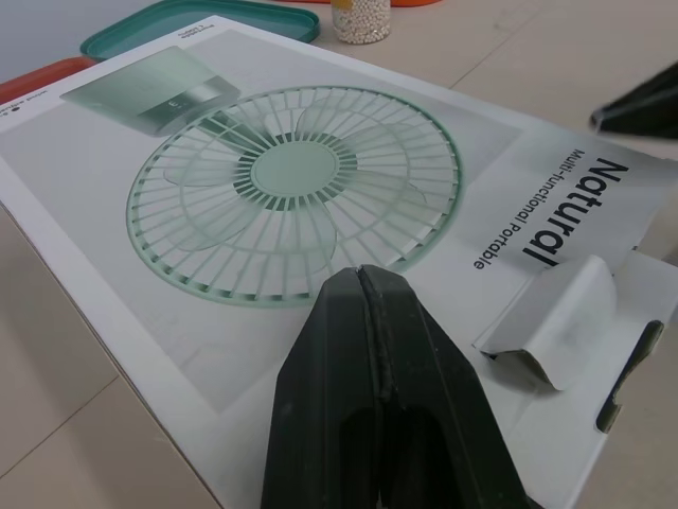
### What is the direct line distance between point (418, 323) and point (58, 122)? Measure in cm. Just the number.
18.1

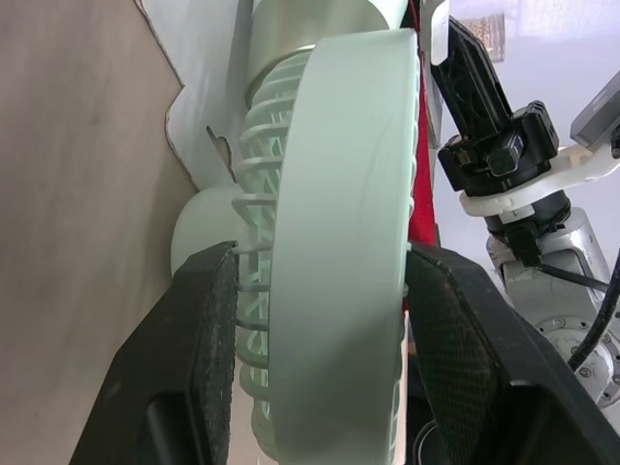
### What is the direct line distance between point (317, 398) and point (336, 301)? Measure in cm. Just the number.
2.0

